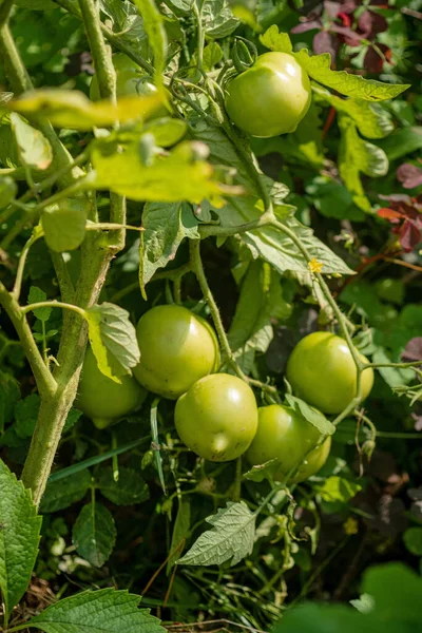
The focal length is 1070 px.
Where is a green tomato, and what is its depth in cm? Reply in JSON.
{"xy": [174, 350], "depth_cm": 74.5}
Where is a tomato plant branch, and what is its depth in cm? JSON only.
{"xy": [218, 319], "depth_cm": 78.1}
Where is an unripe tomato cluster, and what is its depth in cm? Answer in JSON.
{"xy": [226, 396], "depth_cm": 73.5}
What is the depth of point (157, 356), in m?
0.75
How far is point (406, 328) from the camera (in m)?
0.94
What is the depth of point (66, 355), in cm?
69.7
